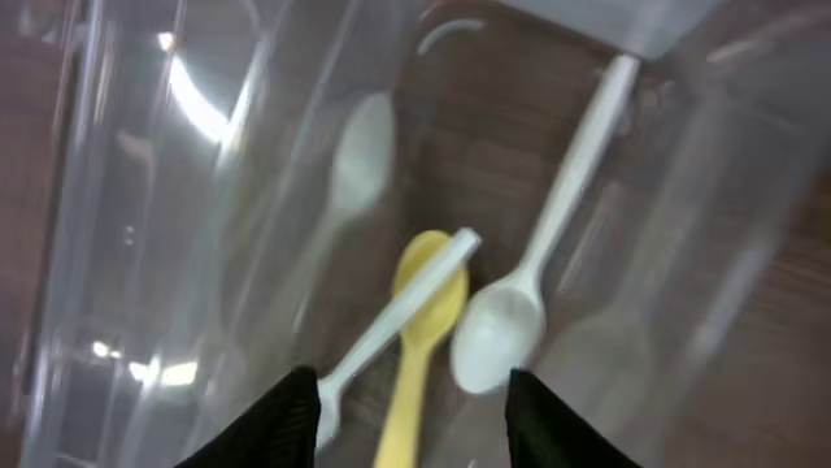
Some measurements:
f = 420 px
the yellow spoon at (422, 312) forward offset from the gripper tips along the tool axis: 0.09 metres
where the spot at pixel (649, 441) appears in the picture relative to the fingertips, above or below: below
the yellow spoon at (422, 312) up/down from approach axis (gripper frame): down by 0.05 metres
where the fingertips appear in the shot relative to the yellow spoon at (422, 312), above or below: below
